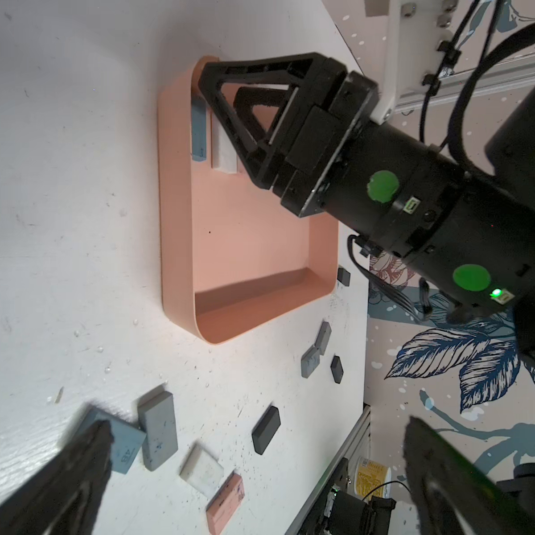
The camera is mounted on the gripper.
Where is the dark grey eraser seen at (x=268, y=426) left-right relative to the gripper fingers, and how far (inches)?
Right: 0.6 inches.
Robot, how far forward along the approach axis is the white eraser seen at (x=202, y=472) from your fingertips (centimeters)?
9.1 centimeters.
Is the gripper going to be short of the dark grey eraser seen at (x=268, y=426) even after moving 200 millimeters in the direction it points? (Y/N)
N.
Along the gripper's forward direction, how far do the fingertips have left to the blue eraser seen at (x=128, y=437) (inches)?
2.5 inches.
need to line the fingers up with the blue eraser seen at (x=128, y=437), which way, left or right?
Left.
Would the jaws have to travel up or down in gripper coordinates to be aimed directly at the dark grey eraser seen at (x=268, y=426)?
Down.
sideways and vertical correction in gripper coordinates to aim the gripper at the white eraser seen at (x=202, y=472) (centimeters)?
Left: 4.6 centimeters and down: 17.9 centimeters.
